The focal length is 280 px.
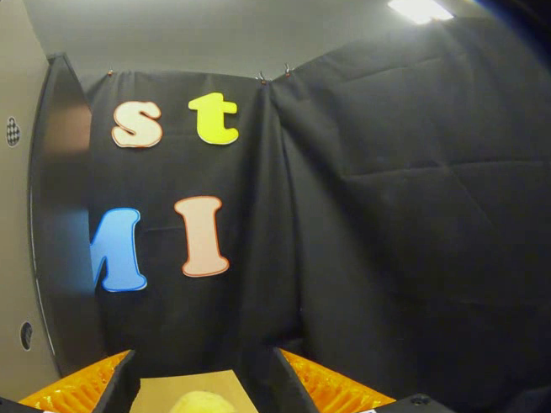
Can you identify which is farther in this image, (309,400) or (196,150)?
(196,150)

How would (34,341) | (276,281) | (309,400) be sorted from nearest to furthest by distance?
(309,400) → (34,341) → (276,281)

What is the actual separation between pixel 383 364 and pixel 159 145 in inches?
44.30

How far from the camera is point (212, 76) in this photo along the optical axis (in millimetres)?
1113

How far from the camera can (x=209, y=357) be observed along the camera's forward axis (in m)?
0.811

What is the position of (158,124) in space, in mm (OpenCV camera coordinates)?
(-421, -374, 922)

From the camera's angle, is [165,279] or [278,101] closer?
[165,279]

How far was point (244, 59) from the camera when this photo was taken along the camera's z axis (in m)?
1.276

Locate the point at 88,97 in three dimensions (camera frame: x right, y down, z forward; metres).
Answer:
(-0.700, -0.543, 0.823)

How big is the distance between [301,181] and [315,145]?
0.157 meters

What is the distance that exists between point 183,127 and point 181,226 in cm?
44.6

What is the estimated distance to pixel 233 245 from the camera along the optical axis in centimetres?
93.4

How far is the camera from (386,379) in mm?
620

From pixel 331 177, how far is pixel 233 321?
0.665 meters

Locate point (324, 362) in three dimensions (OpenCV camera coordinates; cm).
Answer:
(19.9, 56.6, 75.5)

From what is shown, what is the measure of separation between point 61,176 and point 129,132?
565 mm

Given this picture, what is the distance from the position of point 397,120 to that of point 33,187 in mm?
924

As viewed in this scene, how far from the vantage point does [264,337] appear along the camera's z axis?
0.878 metres

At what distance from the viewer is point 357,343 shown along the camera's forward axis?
2.354ft

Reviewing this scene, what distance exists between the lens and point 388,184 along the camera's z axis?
762mm

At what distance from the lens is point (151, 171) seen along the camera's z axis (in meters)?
0.858

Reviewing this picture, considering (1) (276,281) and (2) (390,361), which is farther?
(1) (276,281)

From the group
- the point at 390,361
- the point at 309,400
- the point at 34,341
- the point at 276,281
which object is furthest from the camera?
the point at 276,281
